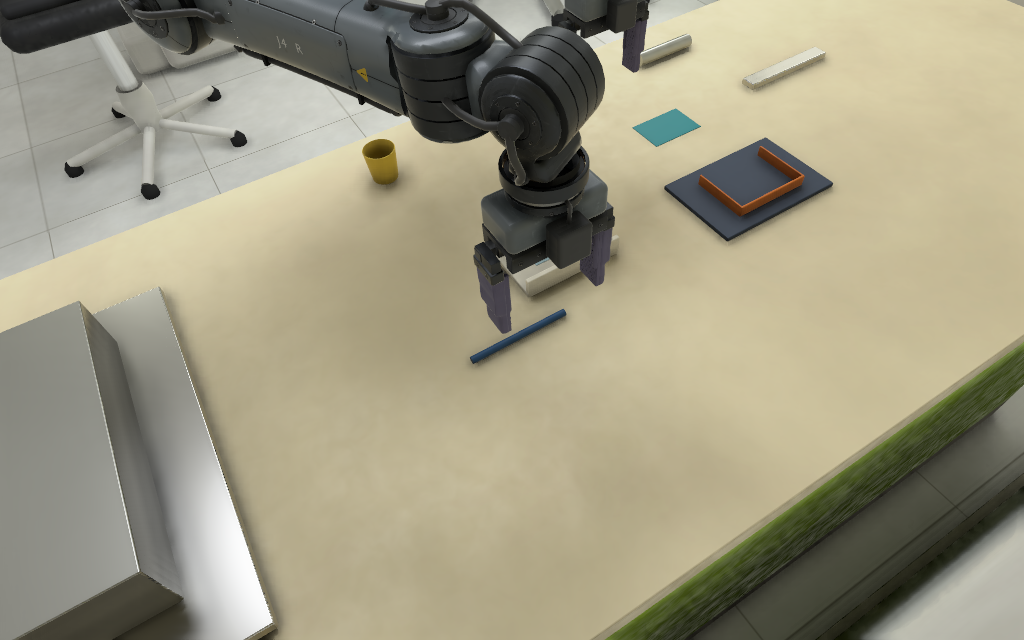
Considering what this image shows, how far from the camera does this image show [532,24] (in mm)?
3094

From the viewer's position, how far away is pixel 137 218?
7.795 feet

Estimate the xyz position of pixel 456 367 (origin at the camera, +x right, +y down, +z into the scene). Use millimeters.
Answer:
(-70, 60, 806)

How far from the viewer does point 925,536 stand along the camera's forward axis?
1505 millimetres

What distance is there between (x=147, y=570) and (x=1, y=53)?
12.445 feet

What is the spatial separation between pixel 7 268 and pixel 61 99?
1.098 meters

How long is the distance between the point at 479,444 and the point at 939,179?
2.634ft

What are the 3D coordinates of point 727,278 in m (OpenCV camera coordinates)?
(0.293, -0.056, 0.871)

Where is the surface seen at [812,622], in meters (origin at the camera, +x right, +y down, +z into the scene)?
(0.658, 0.663, 1.406)

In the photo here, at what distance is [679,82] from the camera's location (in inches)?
45.92

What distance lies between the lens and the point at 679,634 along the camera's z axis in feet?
3.957

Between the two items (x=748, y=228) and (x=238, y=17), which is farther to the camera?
(x=748, y=228)

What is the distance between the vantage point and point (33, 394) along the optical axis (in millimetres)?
695

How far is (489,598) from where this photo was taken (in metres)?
0.633

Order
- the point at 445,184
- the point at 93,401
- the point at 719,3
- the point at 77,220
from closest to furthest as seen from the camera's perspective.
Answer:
the point at 93,401 → the point at 445,184 → the point at 719,3 → the point at 77,220

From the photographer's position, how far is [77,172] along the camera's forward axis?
2.544m

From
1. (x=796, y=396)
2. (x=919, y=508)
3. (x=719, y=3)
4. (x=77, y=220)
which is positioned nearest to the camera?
(x=796, y=396)

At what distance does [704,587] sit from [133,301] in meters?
0.909

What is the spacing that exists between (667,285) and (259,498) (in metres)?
0.571

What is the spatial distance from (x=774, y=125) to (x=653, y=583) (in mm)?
790

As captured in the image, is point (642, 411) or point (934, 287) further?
point (934, 287)

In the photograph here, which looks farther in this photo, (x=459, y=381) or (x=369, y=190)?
(x=369, y=190)

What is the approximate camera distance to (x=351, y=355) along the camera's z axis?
2.714ft
